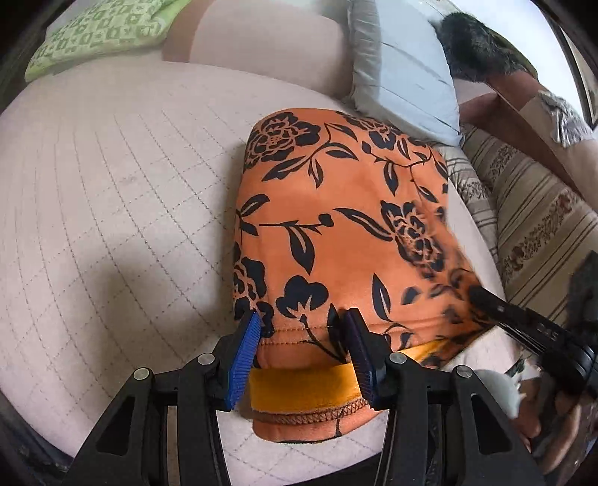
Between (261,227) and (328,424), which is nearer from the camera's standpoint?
(328,424)

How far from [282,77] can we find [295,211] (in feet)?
1.673

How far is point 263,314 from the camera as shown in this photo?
115mm

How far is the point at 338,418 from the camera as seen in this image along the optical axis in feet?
0.323

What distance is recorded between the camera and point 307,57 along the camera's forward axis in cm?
41.4

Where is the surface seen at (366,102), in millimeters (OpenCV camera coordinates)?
(159, -365, 454)

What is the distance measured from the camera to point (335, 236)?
139mm

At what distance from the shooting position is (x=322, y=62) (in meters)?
0.420

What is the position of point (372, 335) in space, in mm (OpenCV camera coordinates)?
(31, 35, 90)

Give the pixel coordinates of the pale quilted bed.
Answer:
(111,186)

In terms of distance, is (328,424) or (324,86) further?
(324,86)

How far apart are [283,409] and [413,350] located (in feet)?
0.285

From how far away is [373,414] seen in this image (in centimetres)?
10.7

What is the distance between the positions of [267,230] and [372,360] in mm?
91

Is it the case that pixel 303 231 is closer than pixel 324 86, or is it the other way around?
pixel 303 231

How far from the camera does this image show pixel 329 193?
15.3 centimetres

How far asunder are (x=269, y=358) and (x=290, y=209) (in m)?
0.087

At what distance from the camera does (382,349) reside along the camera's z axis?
81 mm
